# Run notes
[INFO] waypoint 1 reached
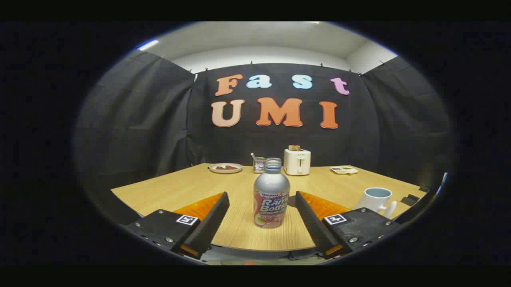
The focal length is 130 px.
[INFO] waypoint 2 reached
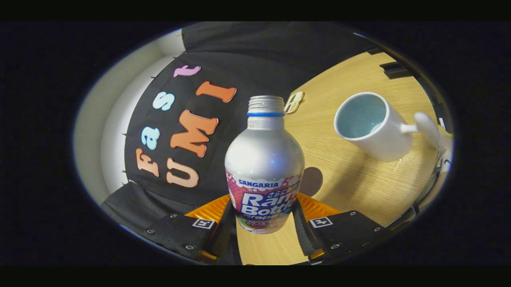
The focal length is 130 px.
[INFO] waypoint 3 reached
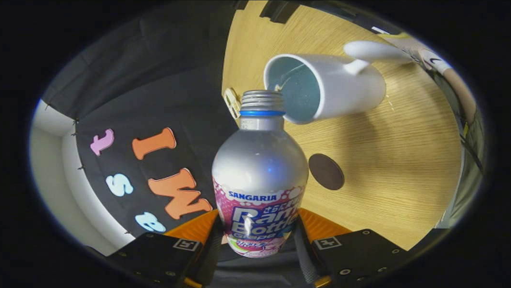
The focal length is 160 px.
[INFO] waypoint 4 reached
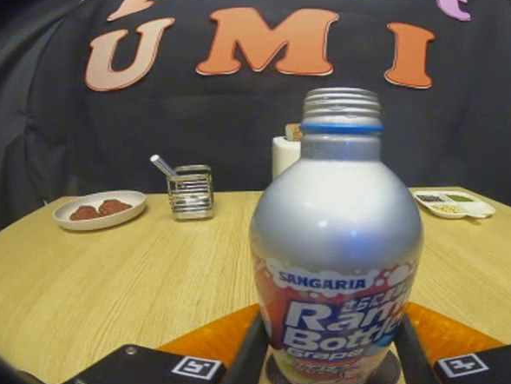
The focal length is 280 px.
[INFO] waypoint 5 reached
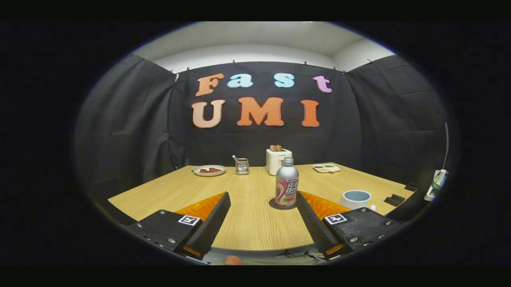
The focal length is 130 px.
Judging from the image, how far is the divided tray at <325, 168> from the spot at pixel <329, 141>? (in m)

around 0.257 meters

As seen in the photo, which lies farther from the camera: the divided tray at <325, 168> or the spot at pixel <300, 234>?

the divided tray at <325, 168>

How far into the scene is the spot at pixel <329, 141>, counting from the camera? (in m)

around 0.845 meters

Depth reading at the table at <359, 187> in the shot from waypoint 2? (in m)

around 0.125 meters

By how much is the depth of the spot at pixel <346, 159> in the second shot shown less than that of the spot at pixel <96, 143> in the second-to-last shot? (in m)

0.516 meters

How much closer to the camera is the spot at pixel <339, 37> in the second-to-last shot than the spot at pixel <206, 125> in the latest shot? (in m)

0.351 meters

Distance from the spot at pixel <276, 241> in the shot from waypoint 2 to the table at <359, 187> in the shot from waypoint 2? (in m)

around 0.231 meters

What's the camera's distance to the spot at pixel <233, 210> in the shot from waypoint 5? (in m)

around 0.331 meters

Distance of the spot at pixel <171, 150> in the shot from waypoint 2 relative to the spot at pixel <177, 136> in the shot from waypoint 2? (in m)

around 0.122 meters

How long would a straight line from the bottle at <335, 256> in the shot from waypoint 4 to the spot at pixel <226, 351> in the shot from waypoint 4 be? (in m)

around 0.060 meters

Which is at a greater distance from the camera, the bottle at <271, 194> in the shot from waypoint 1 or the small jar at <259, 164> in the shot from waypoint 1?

the small jar

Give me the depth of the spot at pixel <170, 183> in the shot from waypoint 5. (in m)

around 0.525 meters

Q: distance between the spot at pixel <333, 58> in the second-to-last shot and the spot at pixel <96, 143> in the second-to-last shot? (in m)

around 0.641 meters

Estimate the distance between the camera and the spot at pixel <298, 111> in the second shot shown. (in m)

around 0.404 meters

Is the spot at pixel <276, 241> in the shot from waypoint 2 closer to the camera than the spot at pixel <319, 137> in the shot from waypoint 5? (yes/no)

yes

